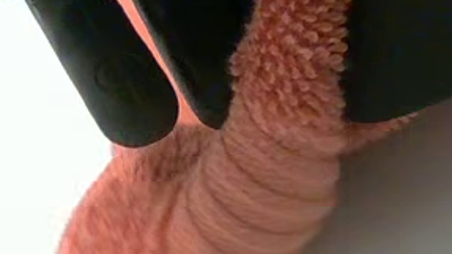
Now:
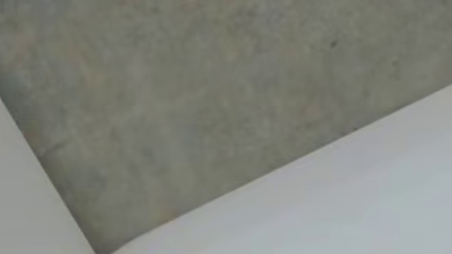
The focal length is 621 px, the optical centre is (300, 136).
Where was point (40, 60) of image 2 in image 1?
out of view
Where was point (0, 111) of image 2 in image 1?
out of view
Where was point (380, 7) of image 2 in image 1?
out of view
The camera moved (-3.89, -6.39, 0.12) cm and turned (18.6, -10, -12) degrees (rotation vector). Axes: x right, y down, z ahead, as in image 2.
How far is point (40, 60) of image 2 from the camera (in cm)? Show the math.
In image 1: out of view, so can't triangulate
Estimated depth ≈ 68.0 cm
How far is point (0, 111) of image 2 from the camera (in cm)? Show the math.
In image 1: out of view, so can't triangulate
Estimated depth ≈ 66.2 cm
